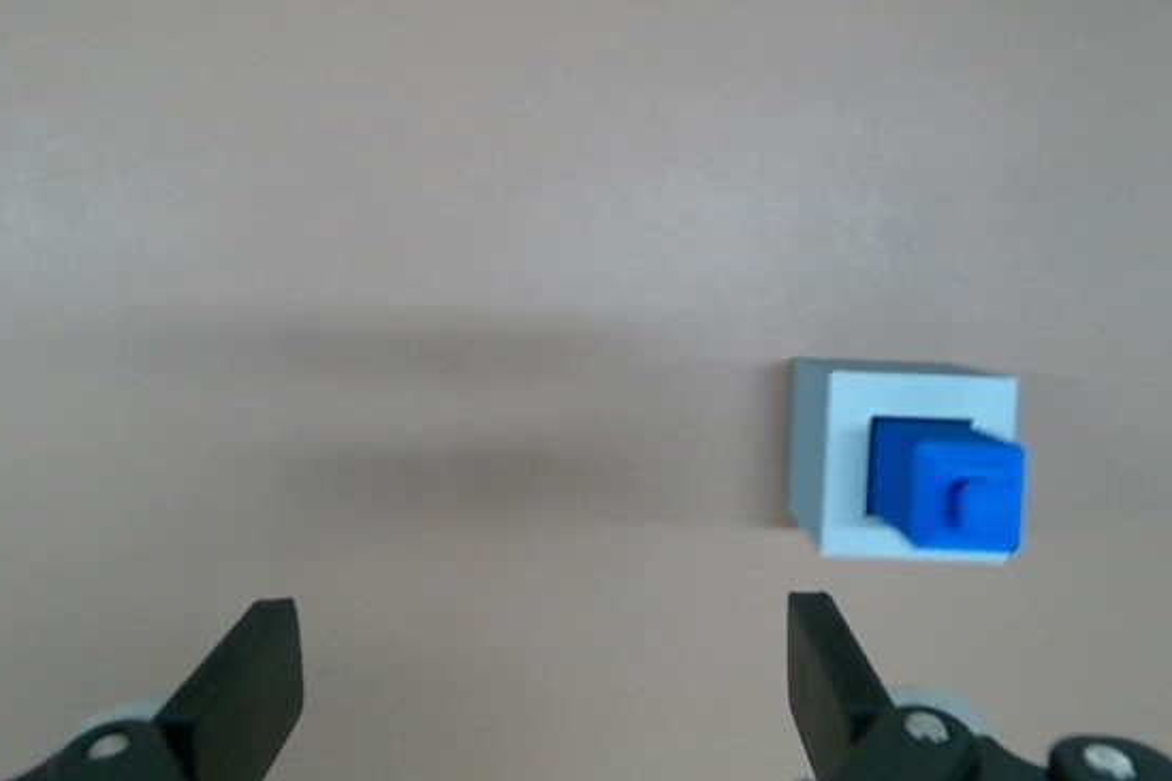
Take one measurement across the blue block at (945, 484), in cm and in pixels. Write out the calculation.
Real span: about 7.0 cm
Opposite edges: (870, 480), (1022, 489)
Span in pixels = sqrt((1022 - 870)^2 + (489 - 480)^2) = 152 px
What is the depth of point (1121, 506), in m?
0.48
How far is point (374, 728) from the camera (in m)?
0.48
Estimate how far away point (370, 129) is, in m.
0.47
